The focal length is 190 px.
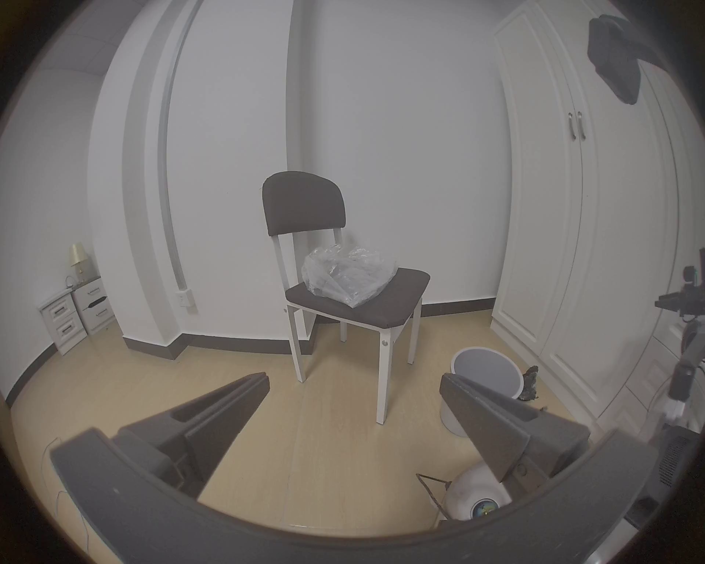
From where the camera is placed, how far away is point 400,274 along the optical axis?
0.66m

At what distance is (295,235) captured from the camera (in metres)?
0.76

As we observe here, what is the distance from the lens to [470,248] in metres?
1.04

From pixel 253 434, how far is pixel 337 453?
29.7cm

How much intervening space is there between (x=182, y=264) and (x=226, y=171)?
1.652 feet

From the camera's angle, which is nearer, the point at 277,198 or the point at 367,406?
the point at 277,198

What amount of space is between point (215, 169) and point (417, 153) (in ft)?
3.14

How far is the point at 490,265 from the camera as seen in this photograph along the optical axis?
3.564 ft

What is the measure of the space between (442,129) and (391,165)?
0.37 metres

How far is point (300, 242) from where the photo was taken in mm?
838

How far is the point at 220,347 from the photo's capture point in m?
0.89

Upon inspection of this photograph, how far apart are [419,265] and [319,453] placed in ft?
3.29

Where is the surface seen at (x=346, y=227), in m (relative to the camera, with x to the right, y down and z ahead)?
(-0.030, -0.288, 0.977)

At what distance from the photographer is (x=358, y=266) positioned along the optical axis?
566mm

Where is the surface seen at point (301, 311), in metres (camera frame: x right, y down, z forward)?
(-0.228, 0.132, 0.836)

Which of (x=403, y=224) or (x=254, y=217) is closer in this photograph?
(x=254, y=217)

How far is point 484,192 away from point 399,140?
58.3cm

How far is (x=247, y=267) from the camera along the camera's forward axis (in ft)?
2.47

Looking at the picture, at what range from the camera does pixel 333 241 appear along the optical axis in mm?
997

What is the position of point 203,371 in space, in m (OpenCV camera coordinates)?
(-0.740, 0.444, 0.742)

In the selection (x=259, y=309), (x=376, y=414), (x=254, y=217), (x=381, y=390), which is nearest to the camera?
(x=381, y=390)

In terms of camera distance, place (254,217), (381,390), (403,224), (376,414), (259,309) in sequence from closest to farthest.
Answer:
(381,390)
(376,414)
(254,217)
(259,309)
(403,224)

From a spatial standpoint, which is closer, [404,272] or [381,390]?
[381,390]
